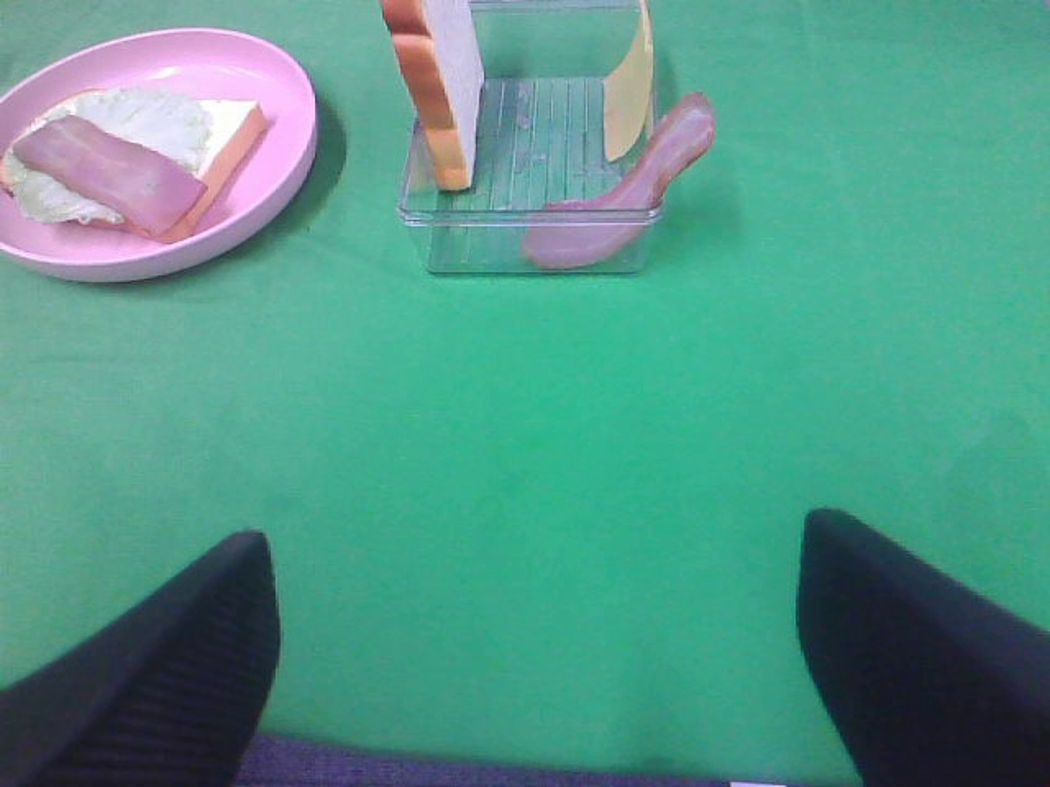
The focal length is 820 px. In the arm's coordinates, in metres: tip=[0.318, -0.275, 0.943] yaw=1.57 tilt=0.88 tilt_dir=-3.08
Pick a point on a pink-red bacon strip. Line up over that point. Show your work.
Pink-red bacon strip: at (118, 172)
Where the gripper would land: (550, 727)
Offset right in the picture ~ -0.226 m
Offset up in the picture ~ 0.277 m
Picture right, in the arm's axes = (cos(yaw), sin(yaw)) = (cos(1.57), sin(1.57)) = (0.001, 1.000)
Picture up, in the arm's axes = (-sin(yaw), cos(yaw)) = (-1.000, 0.001)
Move = offset right * picture right + offset up * picture up = -0.226 * (0.001, 1.000) + 0.277 * (-1.000, 0.001) = (-0.277, -0.226) m
Target = tip + move = (0.318, -0.275) + (-0.277, -0.226) = (0.041, -0.501) m
Length of the move = sqrt((-0.277)**2 + (-0.226)**2) = 0.357 m
Lined up to begin with (within 0.02 m)? 0.357 >= 0.02, so no
